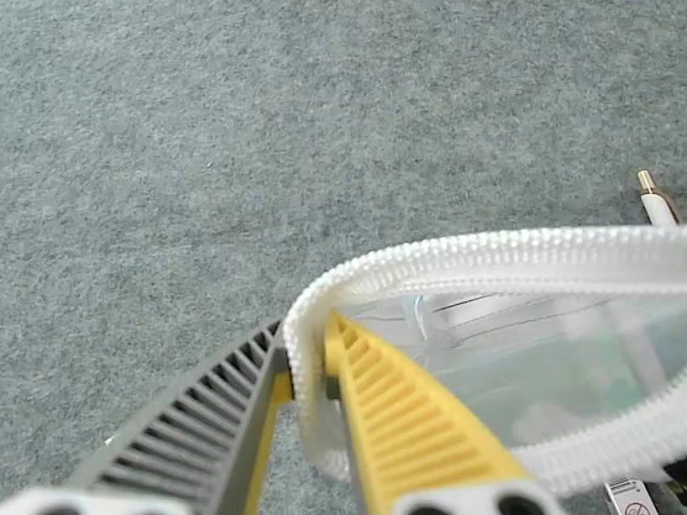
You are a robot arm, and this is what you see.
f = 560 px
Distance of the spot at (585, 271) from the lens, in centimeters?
11.7 cm, roughly.
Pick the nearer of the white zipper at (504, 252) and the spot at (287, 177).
The white zipper at (504, 252) is closer.
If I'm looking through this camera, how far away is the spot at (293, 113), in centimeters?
29.7 cm.
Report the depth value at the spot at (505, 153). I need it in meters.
The depth is 0.279 m.
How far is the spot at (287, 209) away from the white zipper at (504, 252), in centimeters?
Roughly 18.7 cm.
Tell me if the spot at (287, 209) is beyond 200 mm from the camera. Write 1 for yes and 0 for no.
1
